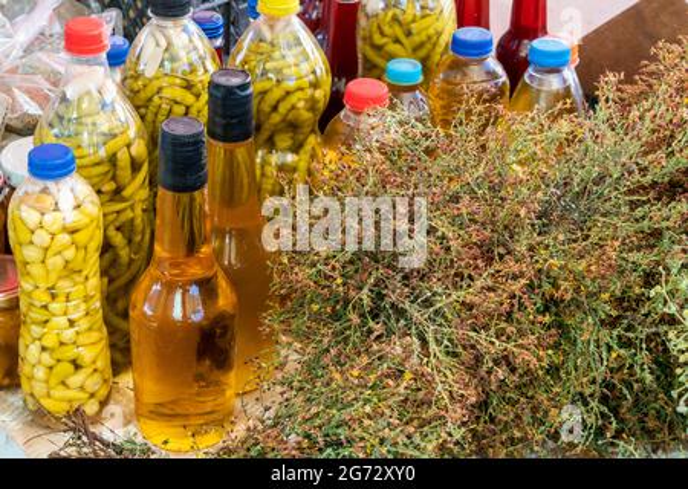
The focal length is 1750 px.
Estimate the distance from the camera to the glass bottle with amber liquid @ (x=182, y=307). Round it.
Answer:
It's about 1.2m away.
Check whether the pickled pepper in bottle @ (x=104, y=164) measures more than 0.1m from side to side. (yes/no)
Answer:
no
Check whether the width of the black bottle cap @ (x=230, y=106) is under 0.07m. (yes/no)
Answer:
yes
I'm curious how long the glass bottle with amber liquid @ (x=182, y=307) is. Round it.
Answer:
I'd put the glass bottle with amber liquid @ (x=182, y=307) at 0.2m.
